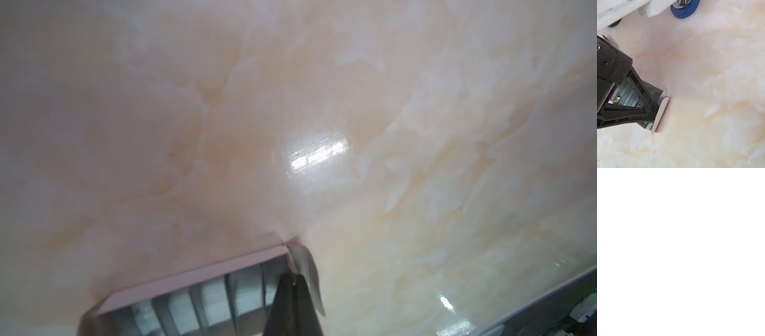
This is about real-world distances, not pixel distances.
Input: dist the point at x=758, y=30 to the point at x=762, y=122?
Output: Roughly 8.0cm.
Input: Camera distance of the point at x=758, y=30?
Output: Roughly 21.3cm.
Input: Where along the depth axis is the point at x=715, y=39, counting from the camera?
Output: Roughly 23.4cm.
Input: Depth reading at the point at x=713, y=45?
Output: Roughly 23.4cm.
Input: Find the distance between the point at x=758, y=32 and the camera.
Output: Roughly 21.3cm.
